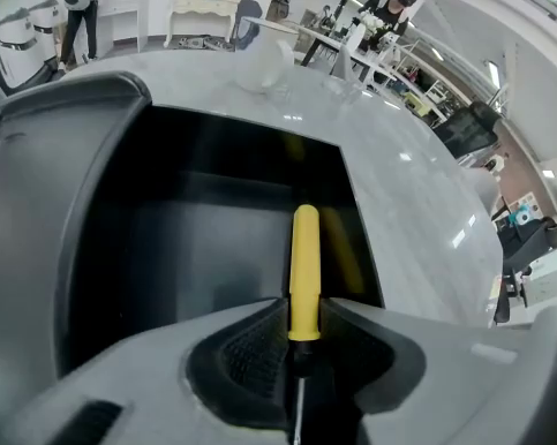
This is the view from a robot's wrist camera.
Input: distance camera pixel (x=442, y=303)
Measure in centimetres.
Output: The z-distance from the camera to pixel (x=442, y=303) is 15.3 cm.
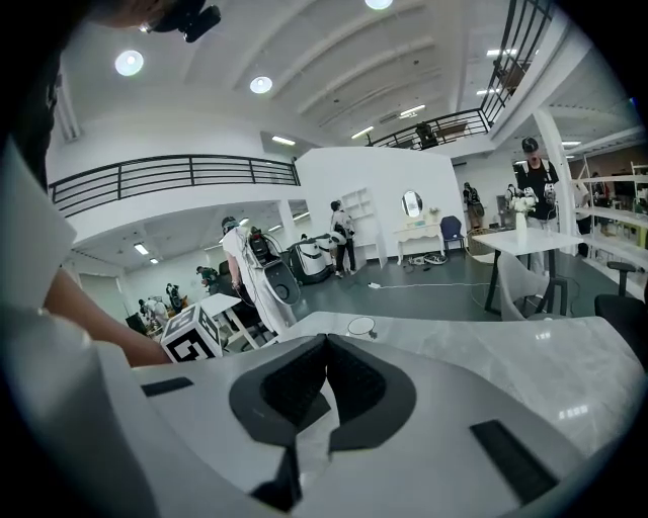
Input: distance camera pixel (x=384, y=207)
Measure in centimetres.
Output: The z-distance from the camera to pixel (x=384, y=207) is 334.9 cm.
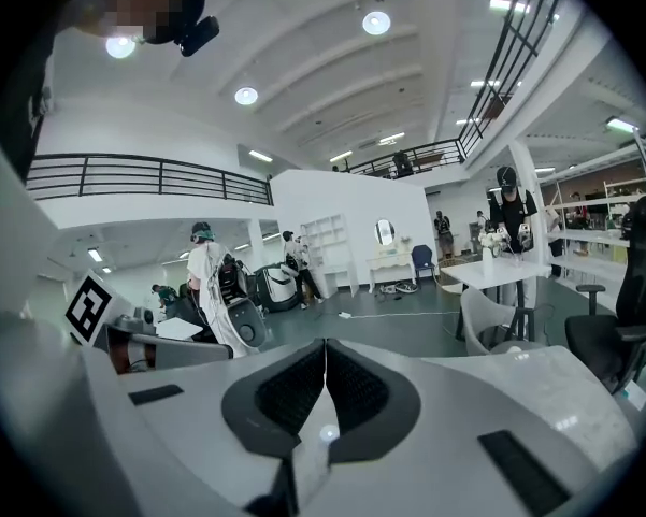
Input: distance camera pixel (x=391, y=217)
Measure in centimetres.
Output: The z-distance from the camera to pixel (x=391, y=217) is 335.4 cm.
